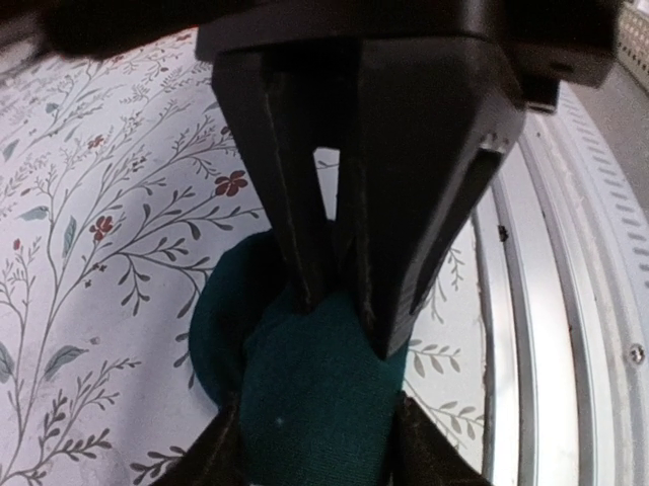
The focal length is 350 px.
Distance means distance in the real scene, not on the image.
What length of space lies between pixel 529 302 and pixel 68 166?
0.28 meters

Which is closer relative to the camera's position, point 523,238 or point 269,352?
point 269,352

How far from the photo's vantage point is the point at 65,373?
0.11m

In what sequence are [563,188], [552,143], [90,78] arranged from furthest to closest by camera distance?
[90,78] > [552,143] > [563,188]

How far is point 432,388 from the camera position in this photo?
110 mm

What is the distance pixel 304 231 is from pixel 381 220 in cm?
2.4

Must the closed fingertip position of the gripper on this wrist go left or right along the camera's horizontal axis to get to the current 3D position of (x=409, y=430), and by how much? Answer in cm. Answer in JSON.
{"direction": "right", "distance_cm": 2.1}

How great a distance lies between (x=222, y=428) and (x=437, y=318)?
88 mm

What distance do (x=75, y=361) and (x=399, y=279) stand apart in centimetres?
13.4

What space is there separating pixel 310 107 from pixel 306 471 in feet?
0.27

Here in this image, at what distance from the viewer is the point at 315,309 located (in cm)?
8.9

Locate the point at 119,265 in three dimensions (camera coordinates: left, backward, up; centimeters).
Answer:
(9.4, -14.1, -1.3)

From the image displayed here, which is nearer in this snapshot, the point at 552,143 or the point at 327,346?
the point at 327,346

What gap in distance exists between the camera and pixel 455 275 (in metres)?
0.14

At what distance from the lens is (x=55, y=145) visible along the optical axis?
204 millimetres

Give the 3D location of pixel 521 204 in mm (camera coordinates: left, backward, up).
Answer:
(-104, -159, 18)

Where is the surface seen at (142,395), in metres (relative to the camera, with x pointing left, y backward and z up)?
(0.067, -0.108, -0.059)

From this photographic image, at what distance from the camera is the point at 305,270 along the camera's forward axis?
86 millimetres

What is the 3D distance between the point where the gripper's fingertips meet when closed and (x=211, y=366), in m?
0.04

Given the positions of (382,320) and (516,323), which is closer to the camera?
(382,320)

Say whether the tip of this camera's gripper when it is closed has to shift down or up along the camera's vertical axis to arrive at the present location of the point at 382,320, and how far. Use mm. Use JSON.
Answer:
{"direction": "up", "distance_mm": 33}

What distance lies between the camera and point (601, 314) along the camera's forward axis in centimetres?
12.0

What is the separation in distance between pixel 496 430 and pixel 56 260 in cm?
21.2

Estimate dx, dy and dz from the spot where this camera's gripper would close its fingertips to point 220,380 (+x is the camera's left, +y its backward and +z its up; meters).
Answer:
(0.031, -0.004, 0.008)

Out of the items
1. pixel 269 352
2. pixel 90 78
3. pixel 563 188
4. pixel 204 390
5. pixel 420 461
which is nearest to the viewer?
pixel 420 461

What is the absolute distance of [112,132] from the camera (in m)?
0.21

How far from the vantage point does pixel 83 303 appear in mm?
130
